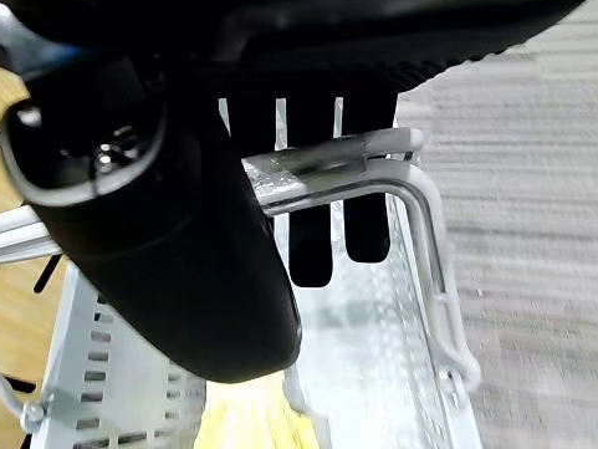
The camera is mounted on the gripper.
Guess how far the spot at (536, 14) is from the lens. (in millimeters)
55 mm
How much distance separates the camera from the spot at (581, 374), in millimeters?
553 mm
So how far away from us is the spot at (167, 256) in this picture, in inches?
2.3 in
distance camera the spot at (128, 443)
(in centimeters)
28.4 cm
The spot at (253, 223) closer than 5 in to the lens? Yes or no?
yes
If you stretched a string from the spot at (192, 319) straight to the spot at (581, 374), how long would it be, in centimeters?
66.6 cm
